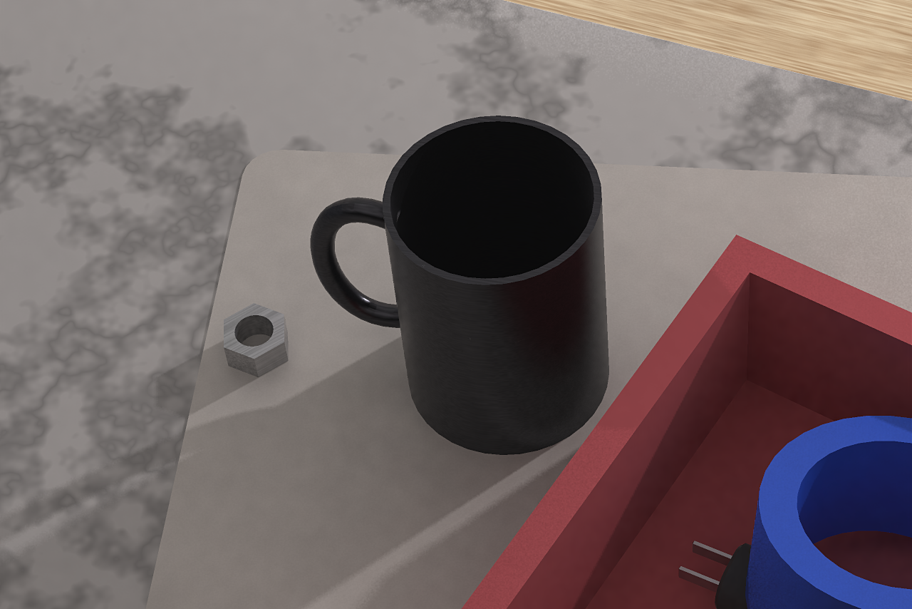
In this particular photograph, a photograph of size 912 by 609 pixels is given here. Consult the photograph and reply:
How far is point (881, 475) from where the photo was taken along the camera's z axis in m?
0.962

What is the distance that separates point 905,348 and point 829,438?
0.049 meters

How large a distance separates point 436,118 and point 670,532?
24.8 centimetres

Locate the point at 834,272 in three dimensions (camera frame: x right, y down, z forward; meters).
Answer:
(0.162, -0.014, 1.082)

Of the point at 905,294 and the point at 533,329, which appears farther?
the point at 905,294

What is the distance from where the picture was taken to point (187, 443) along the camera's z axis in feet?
3.453

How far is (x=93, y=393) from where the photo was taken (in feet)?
3.519

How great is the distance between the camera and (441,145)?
100.0 centimetres

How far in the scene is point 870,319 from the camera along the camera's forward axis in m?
0.973

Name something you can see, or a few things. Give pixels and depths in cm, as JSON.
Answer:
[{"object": "mug", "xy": [490, 332], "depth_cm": 97.1}]

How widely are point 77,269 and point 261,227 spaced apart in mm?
83

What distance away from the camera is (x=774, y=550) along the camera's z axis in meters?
0.907

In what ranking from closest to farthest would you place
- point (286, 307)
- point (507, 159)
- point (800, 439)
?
1. point (800, 439)
2. point (507, 159)
3. point (286, 307)

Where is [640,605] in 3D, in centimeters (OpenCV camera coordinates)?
(7.2, 11.7, 98.6)

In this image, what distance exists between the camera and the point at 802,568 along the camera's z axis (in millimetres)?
899

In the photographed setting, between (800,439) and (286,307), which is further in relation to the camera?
(286,307)

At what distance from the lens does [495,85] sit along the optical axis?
45.78 inches

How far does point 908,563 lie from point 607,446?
0.447 feet
